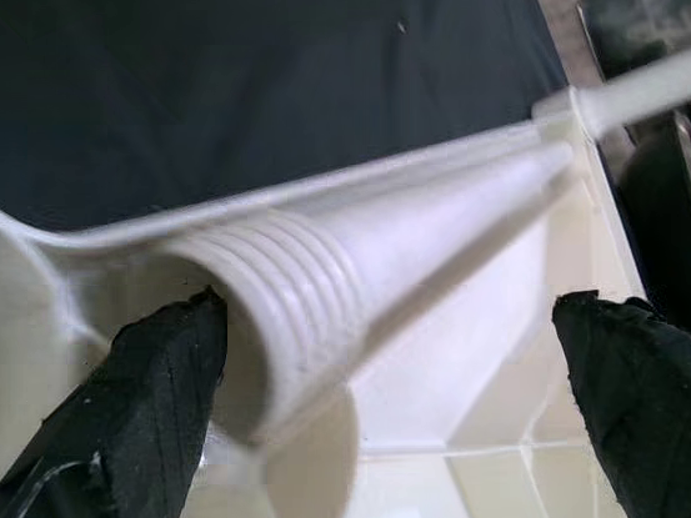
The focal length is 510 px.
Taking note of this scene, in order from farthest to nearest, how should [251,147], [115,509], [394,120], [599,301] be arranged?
[394,120]
[251,147]
[599,301]
[115,509]

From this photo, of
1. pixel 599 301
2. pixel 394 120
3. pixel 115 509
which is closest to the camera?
pixel 115 509

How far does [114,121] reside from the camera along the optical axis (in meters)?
0.132

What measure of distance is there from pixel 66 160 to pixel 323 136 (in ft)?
0.323

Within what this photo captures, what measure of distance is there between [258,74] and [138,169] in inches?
2.58

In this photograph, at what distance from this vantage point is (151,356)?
0.235ft

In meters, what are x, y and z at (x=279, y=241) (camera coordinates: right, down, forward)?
(-0.014, -0.004, 0.105)

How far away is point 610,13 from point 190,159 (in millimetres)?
942

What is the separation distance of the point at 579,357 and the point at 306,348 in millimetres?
52

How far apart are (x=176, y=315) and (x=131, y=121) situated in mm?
76

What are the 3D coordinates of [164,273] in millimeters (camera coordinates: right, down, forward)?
(-35, 3, 98)

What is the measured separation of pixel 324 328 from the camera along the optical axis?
10.6cm

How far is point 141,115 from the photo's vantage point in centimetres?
13.9

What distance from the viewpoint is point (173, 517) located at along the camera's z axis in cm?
7.6

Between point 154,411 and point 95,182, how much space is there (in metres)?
0.073

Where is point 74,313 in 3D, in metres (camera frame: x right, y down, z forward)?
(-0.054, 0.011, 0.100)

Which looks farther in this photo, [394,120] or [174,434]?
[394,120]

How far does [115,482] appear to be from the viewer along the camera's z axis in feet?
0.198

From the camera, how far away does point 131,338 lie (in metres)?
0.076

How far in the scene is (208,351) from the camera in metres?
0.088

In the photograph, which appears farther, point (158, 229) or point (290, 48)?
point (290, 48)

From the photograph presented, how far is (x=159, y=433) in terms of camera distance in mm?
71

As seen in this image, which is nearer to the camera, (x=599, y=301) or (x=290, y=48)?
(x=599, y=301)
